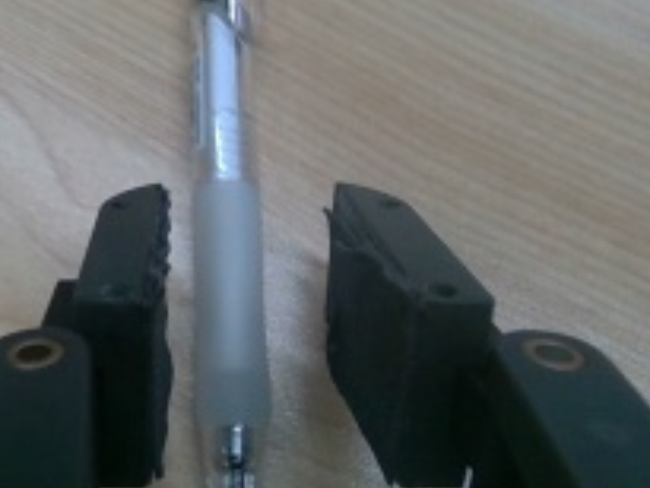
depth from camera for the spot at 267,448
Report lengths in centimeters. 11.0 cm
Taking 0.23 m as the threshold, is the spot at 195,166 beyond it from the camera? No
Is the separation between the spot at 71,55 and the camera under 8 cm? No
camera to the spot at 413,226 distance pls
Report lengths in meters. 0.087 m
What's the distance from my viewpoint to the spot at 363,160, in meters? 0.130 m
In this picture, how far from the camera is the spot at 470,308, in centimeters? 7.4 cm
